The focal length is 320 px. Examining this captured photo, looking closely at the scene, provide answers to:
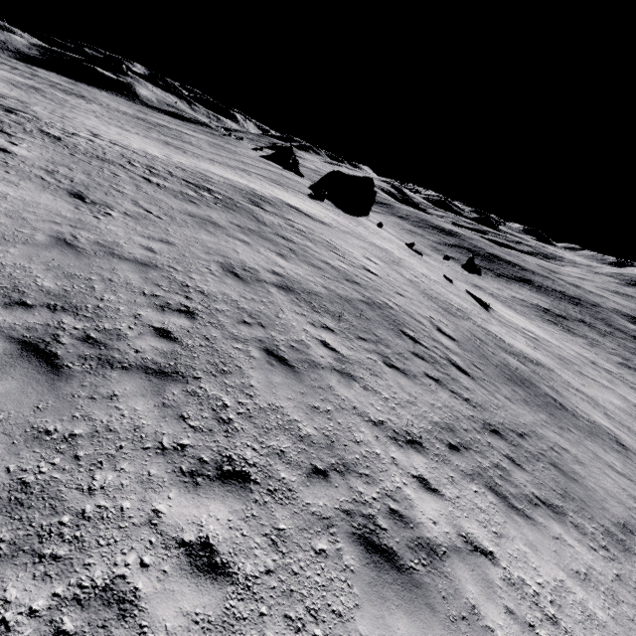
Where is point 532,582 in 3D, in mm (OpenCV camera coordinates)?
(3530, 4366, 5242)

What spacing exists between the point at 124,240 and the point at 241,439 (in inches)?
285

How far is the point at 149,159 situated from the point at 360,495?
79.2ft

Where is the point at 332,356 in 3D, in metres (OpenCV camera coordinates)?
(0.38, 1.01, 8.39)

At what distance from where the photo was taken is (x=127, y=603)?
2.94 m

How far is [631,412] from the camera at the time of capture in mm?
21062

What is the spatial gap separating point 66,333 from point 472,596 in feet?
24.4

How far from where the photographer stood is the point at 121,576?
10.1 ft

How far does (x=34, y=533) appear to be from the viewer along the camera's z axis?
10.2 ft

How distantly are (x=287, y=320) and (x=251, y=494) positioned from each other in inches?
203

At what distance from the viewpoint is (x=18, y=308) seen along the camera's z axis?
5441 mm

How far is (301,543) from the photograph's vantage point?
4078 millimetres

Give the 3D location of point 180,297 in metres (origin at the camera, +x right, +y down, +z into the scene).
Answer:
(-3.34, -0.49, 7.71)

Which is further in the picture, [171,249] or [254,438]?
[171,249]

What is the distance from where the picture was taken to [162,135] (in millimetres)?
50125

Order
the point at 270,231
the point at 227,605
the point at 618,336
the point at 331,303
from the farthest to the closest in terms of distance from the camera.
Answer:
1. the point at 618,336
2. the point at 270,231
3. the point at 331,303
4. the point at 227,605

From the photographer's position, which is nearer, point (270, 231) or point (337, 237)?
point (270, 231)

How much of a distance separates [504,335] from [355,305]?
14434 millimetres

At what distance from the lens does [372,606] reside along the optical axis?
12.5ft

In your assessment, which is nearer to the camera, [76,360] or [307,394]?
[76,360]

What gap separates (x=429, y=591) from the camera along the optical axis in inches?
167

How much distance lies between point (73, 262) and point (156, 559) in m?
6.61

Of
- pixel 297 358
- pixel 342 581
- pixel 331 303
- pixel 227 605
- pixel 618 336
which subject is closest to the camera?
pixel 227 605
